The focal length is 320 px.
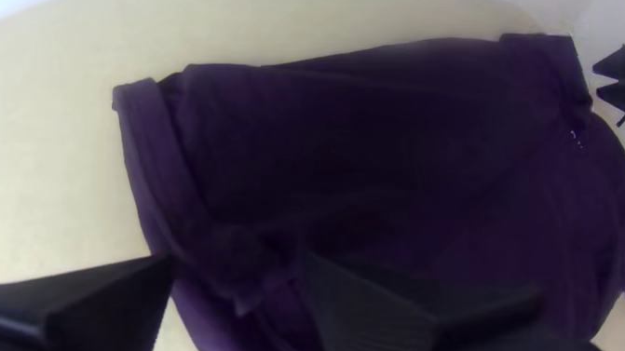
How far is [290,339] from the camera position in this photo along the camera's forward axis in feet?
0.41

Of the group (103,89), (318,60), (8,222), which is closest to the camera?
(8,222)

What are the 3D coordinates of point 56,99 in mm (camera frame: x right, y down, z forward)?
(-172, -55, 164)

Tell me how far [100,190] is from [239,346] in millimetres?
110

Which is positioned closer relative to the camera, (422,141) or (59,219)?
(59,219)

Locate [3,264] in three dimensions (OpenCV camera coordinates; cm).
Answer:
(-15.8, 4.9, 10.5)

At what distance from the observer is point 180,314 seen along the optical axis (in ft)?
0.39

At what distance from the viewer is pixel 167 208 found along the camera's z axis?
0.430 feet

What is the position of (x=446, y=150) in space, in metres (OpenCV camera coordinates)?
(0.091, -0.017, 0.203)

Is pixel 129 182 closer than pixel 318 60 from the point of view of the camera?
Yes

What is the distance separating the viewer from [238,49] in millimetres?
229

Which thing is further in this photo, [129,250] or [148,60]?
[148,60]

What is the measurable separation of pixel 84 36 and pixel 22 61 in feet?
0.20

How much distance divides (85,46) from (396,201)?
0.839 feet

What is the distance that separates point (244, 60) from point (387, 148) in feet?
0.40

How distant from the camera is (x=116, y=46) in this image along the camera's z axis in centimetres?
20.3

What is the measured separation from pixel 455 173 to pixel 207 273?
0.16m

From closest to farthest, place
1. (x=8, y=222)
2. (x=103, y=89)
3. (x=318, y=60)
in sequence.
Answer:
1. (x=8, y=222)
2. (x=103, y=89)
3. (x=318, y=60)

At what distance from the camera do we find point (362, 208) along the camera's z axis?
166mm

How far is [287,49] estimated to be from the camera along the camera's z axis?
0.24m

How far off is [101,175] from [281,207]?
10.2 cm

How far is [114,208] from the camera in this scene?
0.14 metres

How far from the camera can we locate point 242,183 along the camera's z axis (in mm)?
146
